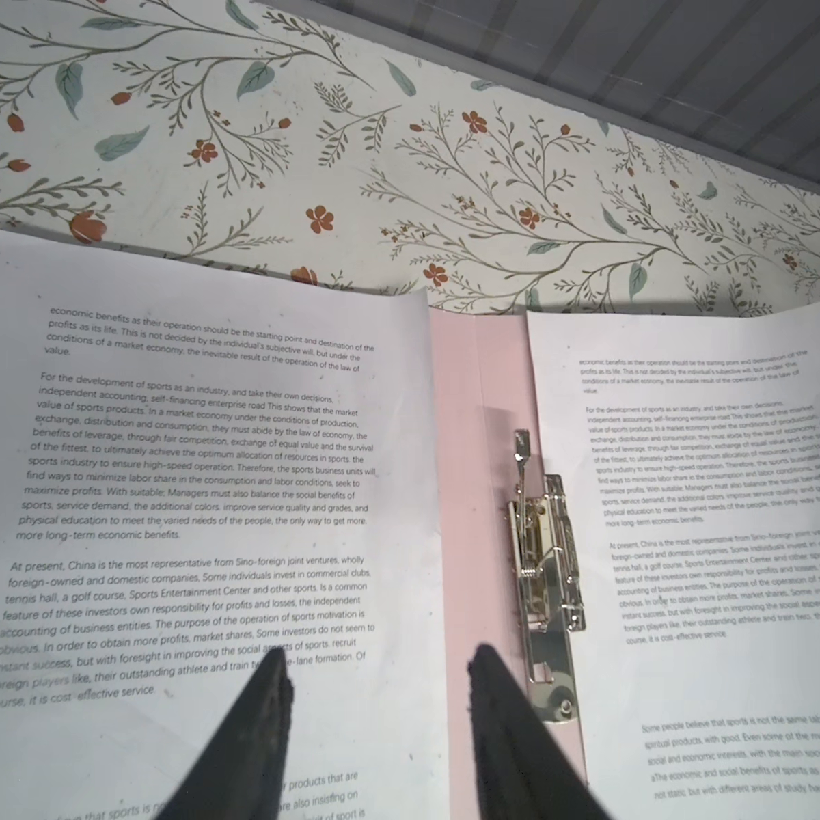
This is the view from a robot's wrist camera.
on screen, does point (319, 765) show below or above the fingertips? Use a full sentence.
Point (319, 765) appears below the fingertips in the 2D image.
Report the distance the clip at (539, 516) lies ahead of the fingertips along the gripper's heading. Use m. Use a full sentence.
The along-axis distance from the fingertips to the clip at (539, 516) works out to 0.130 m.
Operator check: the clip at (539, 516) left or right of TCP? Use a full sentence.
The side of the gripper that the clip at (539, 516) is on is the right.
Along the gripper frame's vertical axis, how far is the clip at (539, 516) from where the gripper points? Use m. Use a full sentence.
The TCP, moving up or down in gripper coordinates to center on the clip at (539, 516), needs to go 0.068 m down.
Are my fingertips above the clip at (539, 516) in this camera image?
No.
